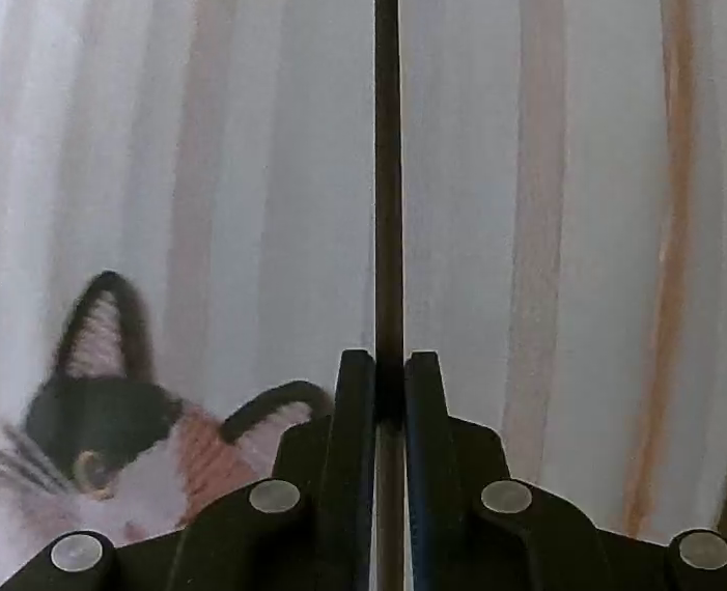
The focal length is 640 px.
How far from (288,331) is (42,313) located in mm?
115

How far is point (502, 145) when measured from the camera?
0.733 feet

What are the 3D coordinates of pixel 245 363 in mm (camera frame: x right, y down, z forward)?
(-45, 26, 242)

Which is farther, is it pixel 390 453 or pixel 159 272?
pixel 159 272

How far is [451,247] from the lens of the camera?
228 mm

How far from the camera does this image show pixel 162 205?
0.811 feet

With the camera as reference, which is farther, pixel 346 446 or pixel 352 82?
pixel 352 82

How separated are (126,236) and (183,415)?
0.246 feet

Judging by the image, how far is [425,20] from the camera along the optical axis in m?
0.227

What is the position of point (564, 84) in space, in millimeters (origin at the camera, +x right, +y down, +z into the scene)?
(73, -76, 218)

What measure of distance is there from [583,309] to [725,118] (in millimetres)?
91

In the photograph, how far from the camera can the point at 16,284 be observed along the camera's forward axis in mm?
260

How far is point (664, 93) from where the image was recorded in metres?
0.211

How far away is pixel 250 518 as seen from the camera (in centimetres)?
7.9

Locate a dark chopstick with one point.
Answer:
[386, 177]

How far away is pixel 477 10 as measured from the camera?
22.3 cm

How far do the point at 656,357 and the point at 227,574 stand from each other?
0.625 feet

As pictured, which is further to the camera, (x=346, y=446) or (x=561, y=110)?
(x=561, y=110)
